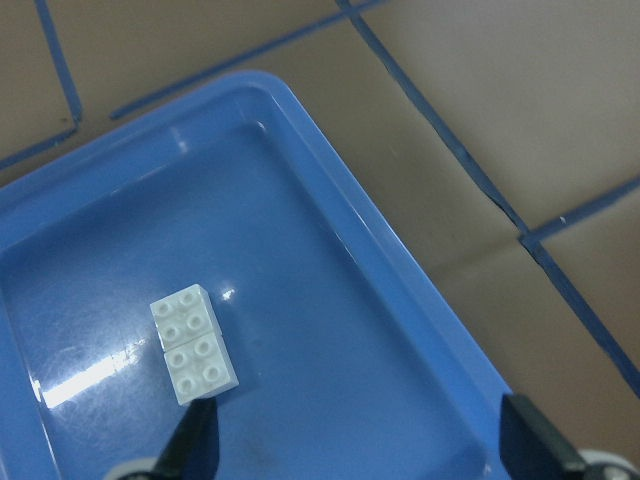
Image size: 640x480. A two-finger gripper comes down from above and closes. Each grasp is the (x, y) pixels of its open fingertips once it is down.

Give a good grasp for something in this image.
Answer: [[155, 364], [239, 327]]

